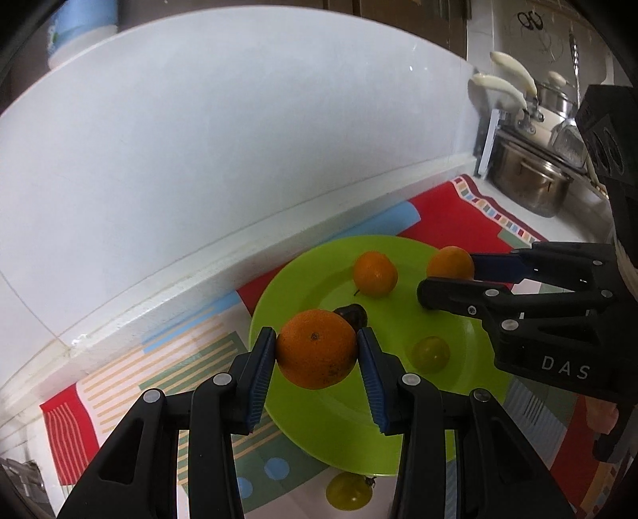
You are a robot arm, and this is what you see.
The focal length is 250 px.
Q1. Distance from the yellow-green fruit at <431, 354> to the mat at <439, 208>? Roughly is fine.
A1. 24 cm

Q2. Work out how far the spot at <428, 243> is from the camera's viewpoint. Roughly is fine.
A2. 27 cm

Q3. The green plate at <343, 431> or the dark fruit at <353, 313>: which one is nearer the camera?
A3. the green plate

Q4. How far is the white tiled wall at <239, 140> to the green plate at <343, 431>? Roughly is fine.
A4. 21 cm

